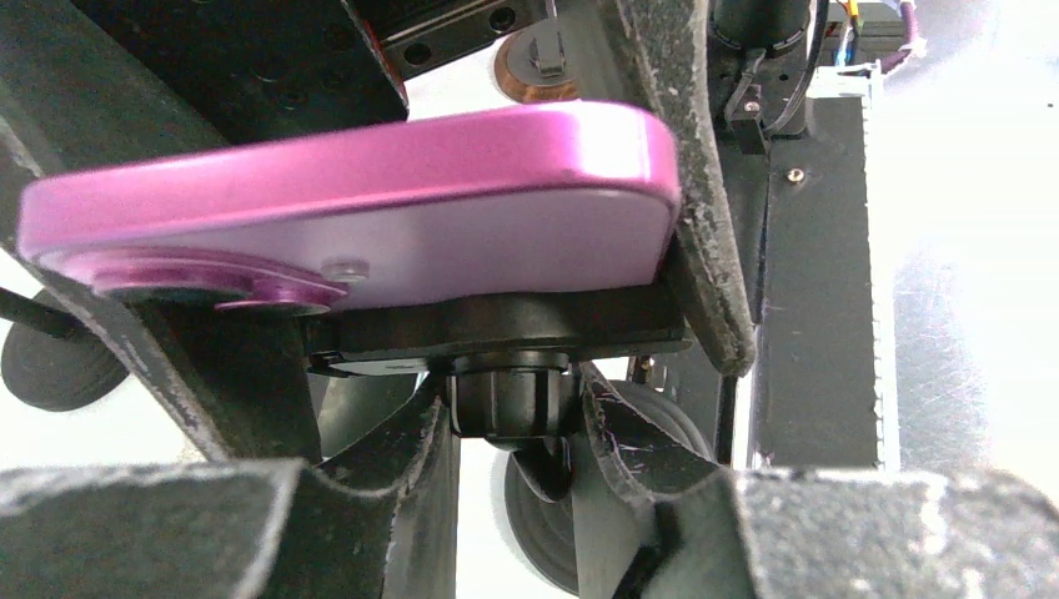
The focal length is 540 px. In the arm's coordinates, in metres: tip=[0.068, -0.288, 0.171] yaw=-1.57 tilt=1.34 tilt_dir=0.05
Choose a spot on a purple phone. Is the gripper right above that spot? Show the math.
Purple phone: at (516, 199)
Going straight down, the gripper lands at: (524, 364)
Offset right in the image ≈ 0.018 m
Offset up in the image ≈ -0.017 m (measured in the arm's xy plane; from this camera angle, the point appears above the landing spot)
Image right, in the arm's axes = (cos(yaw), sin(yaw)) = (cos(-1.57), sin(-1.57)) = (0.001, -1.000)
Image up, in the arm's axes = (-sin(yaw), cos(yaw)) = (1.000, 0.001)
Move = offset right × image right + offset up × image up = 0.018 × (0.001, -1.000) + (-0.017) × (1.000, 0.001) = (-0.017, -0.018) m
Target = tip + move = (0.068, -0.288) + (-0.017, -0.018) = (0.051, -0.306) m
Distance to move = √((-0.017)² + (-0.018)²) = 0.025 m
Lined up (within 0.02 m)? 0.025 ≥ 0.02, so no
